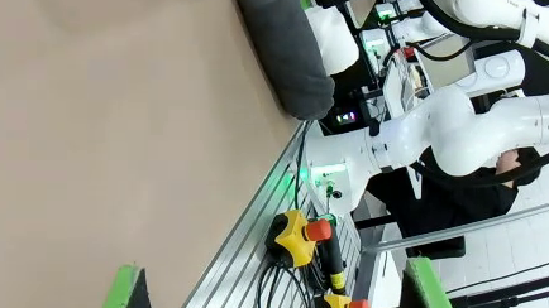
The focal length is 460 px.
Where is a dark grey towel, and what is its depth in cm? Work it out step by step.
Location: (282, 35)
Endpoints: (259, 58), (313, 36)
Size in the image = √((313 - 259)² + (58 - 36)²) = 58 px
Physical size ≈ 7.8 cm
Depth = focal length · physical size / size in the image = 460 · 7.8 / 58 = 61.9 cm
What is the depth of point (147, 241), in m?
0.339
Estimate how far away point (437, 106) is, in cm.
90.1
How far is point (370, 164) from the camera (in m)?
1.008
